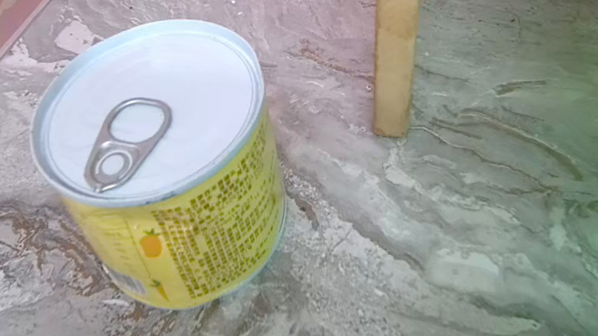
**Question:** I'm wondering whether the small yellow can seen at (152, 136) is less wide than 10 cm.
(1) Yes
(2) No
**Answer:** (1) Yes

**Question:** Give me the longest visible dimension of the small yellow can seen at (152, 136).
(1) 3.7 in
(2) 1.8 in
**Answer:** (1) 3.7 in

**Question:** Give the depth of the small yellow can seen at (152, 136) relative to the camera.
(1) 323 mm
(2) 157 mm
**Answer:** (2) 157 mm

